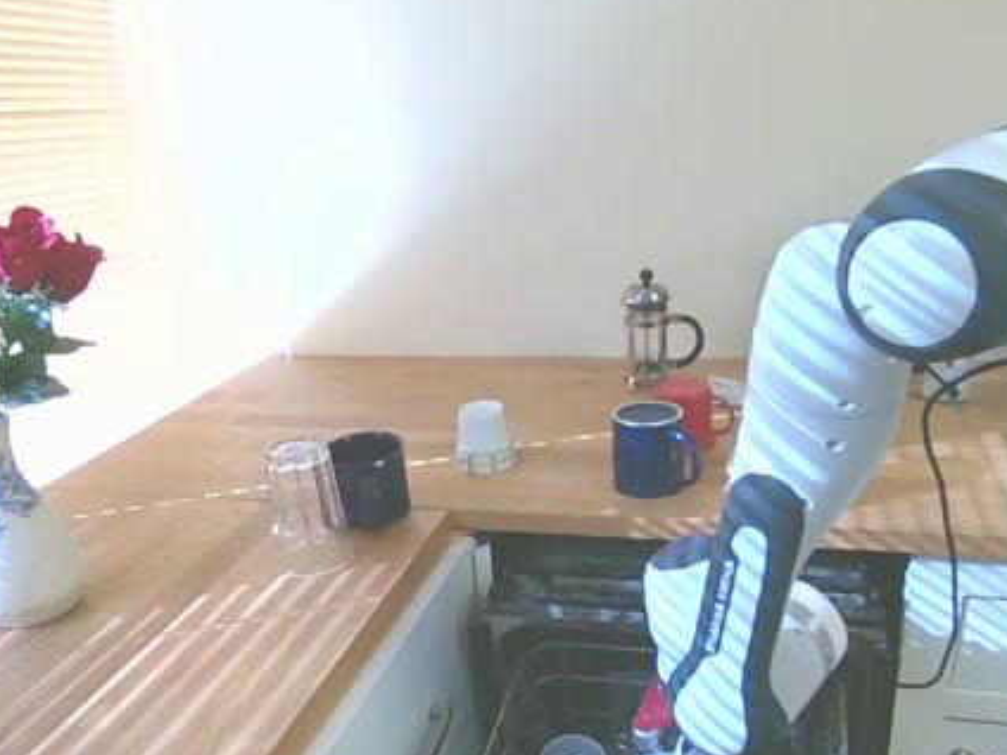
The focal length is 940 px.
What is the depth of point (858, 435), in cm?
65.9
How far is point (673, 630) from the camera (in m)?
0.841
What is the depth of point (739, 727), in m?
0.735
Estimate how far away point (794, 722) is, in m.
0.725
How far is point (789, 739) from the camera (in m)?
0.731
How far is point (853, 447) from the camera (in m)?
0.662
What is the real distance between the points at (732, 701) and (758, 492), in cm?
17.3
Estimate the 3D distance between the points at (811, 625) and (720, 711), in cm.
11.1
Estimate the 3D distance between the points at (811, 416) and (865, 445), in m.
0.044
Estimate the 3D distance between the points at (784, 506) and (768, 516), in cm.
1.5
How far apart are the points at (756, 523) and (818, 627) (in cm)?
15.7
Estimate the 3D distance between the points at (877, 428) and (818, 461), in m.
0.047
